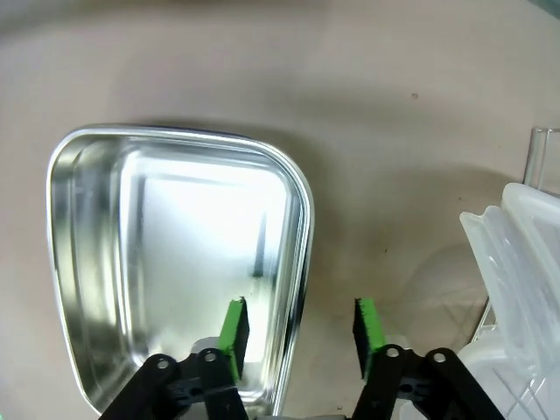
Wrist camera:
| which nearer the spot at pixel (43,196) vs the spot at pixel (287,84) | spot at pixel (287,84) |
| depth to the spot at pixel (491,244) (m) | 0.083 |
| the spot at pixel (374,67) distance to camera (m) | 0.150 |
| the spot at pixel (445,193) depth value (m) | 0.160 |
